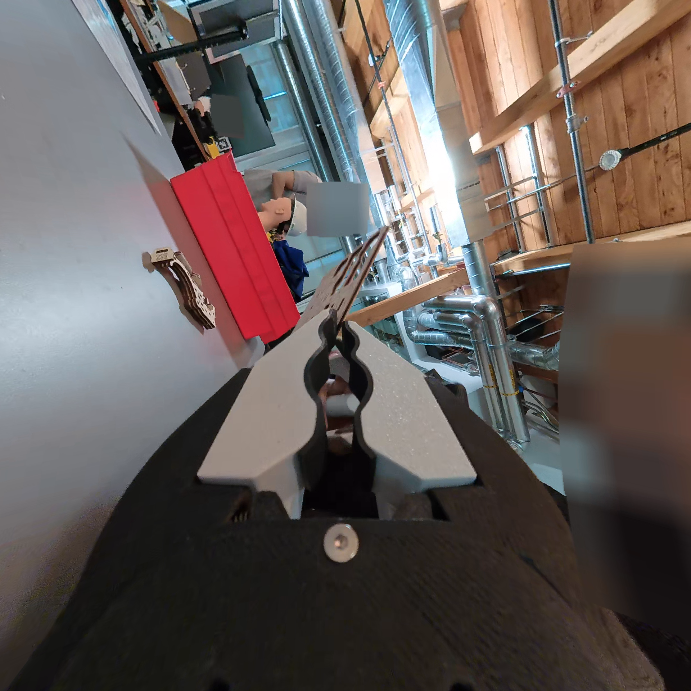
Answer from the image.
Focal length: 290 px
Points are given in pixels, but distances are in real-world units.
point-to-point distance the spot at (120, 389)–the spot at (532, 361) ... 3.13 m
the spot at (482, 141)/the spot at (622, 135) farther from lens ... the spot at (482, 141)
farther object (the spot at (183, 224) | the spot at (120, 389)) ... the spot at (183, 224)
